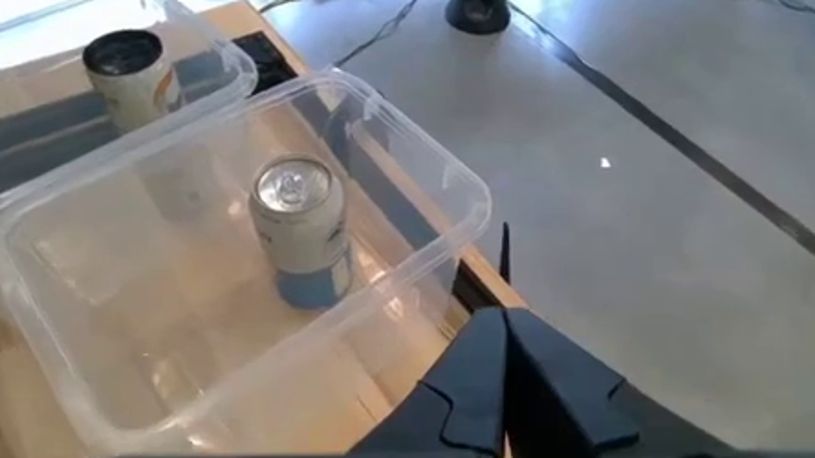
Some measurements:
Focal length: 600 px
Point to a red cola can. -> Not in view
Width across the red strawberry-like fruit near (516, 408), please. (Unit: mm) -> Red strawberry-like fruit not visible
